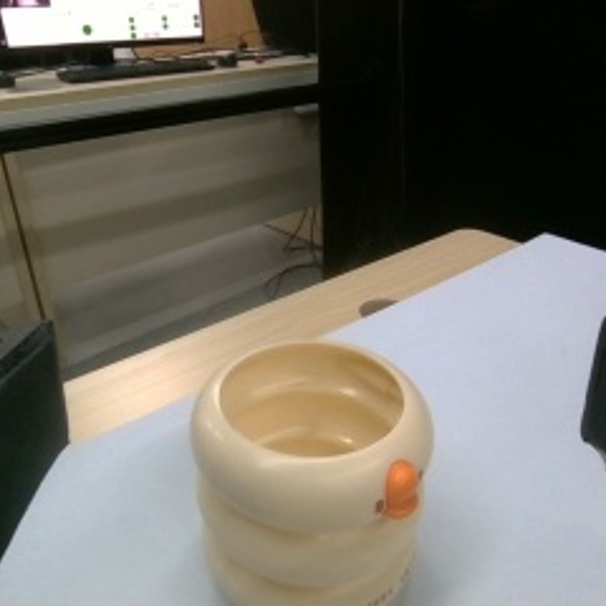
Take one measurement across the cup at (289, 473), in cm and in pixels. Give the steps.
Physical size ~ 8.6 cm
Edge pixels: (198, 473), (422, 473)
Size in pixels = 422 - 198 = 224 px
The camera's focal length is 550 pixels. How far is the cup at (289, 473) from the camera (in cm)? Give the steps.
Depth = focal length * physical size / size in pixels = 550 * 8.6 / 224 = 21.1 cm
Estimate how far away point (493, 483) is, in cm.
31.1
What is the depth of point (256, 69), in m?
1.649
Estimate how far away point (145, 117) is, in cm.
103.7
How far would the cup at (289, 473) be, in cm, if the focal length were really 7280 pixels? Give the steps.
Depth = focal length * physical size / size in pixels = 7280 * 8.6 / 224 = 279.5 cm
